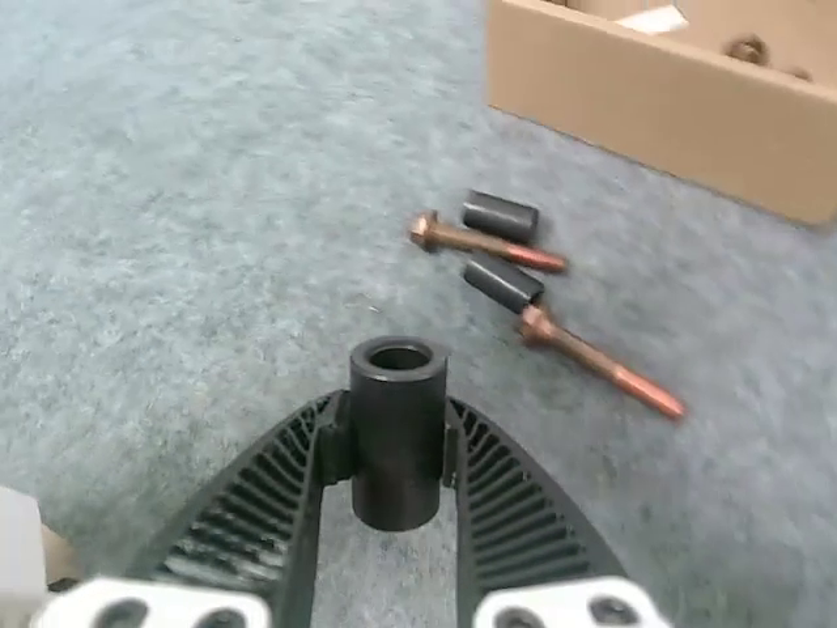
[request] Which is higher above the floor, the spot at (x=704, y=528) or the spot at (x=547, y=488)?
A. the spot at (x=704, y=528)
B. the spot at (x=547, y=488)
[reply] B.
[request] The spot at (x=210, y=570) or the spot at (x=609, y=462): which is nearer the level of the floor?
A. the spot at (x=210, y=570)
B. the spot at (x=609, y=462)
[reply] B.
